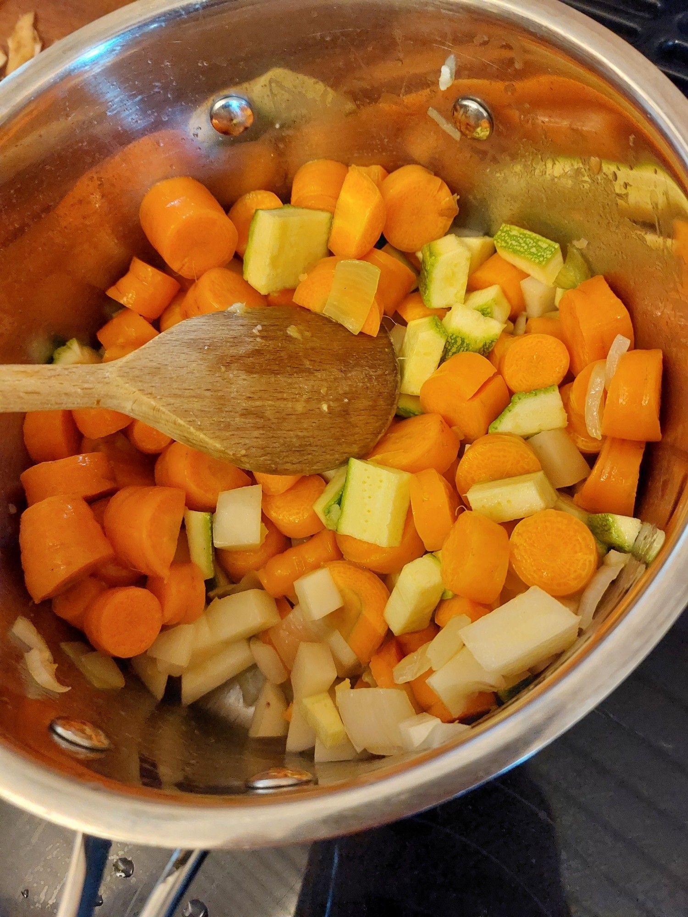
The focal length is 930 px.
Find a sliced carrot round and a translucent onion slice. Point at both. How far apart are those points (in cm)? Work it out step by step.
Sliced carrot round: pixel (359, 608), depth ≈ 28.9 cm
Translucent onion slice: pixel (594, 402), depth ≈ 27.6 cm
Difference across the image ≈ 9.4 cm
Depth difference = 28.9 - 27.6 = 1.3 cm
Total distance = √(difference across the image² + depth difference²) = √(9.4² + 1.3²) = 9.5 cm
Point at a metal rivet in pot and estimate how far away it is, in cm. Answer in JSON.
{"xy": [279, 779], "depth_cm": 23.7}
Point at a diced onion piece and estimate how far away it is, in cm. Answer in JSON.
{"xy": [374, 718], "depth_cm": 26.1}
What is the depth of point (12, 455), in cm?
29.1
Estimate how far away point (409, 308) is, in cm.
32.5
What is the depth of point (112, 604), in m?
0.274
